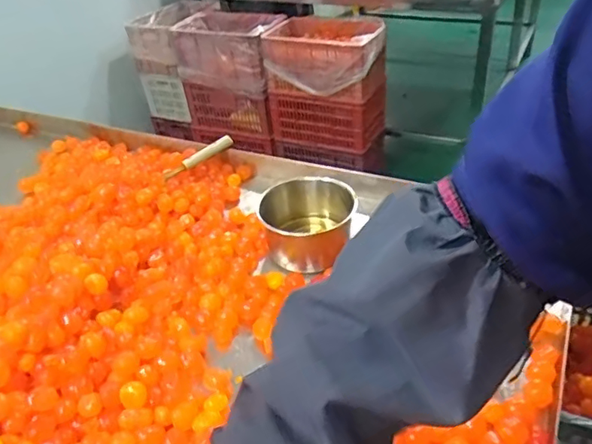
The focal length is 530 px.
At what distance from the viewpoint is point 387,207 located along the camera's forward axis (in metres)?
0.334

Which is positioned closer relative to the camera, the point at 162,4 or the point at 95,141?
the point at 95,141

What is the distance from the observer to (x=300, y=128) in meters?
2.347

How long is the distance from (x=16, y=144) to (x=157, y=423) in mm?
1024

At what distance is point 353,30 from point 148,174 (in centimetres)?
143.3

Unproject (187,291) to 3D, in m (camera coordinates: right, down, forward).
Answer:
(-0.153, 0.098, 0.747)

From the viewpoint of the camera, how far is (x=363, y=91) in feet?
6.874

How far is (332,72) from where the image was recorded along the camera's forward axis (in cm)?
201.5

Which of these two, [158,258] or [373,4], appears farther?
[373,4]

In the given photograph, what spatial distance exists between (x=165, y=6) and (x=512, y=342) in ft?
8.487

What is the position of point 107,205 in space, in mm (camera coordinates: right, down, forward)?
(-327, -28, 922)

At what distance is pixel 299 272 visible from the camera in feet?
2.608

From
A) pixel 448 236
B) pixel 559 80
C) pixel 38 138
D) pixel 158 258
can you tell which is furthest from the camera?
pixel 38 138

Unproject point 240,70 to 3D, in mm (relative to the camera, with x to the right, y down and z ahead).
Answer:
(-235, -643, 2234)

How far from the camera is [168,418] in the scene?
59.3cm

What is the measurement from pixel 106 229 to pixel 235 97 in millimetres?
1620

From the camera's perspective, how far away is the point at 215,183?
0.987 m

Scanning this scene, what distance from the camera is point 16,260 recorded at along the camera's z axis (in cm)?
77.0

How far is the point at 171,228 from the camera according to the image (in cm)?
83.9

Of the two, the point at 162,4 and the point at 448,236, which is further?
the point at 162,4

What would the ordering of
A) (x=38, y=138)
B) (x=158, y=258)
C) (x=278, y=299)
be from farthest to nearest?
(x=38, y=138) > (x=158, y=258) > (x=278, y=299)

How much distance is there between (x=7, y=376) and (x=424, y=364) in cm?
49.6

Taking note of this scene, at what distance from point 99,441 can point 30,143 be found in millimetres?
975
